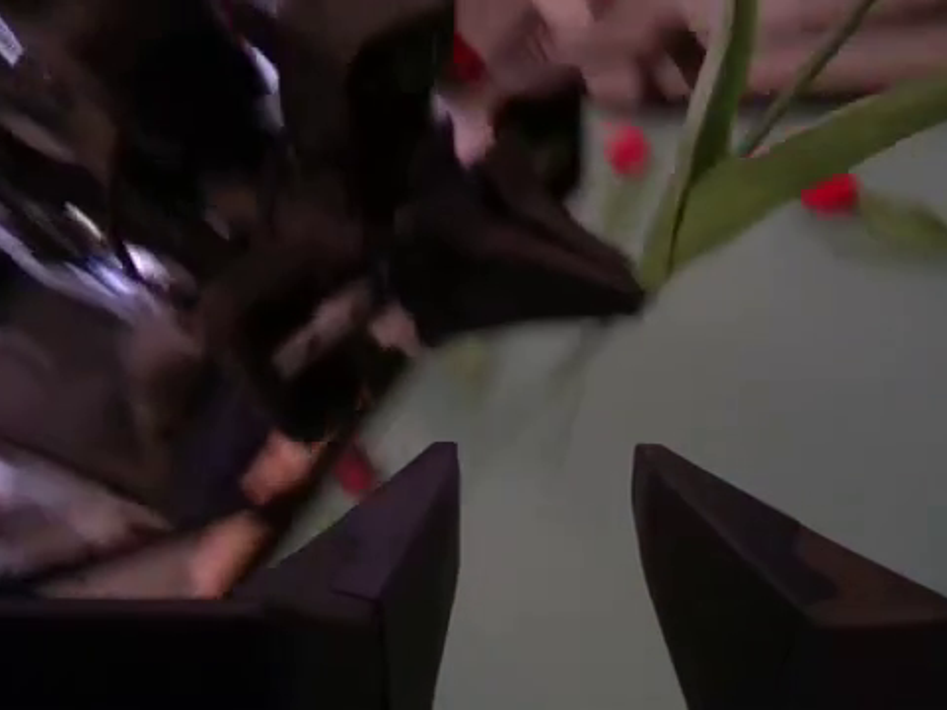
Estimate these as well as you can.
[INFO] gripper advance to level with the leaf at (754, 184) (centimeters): 7.7
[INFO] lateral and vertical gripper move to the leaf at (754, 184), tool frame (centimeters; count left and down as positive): -5.8, -4.0
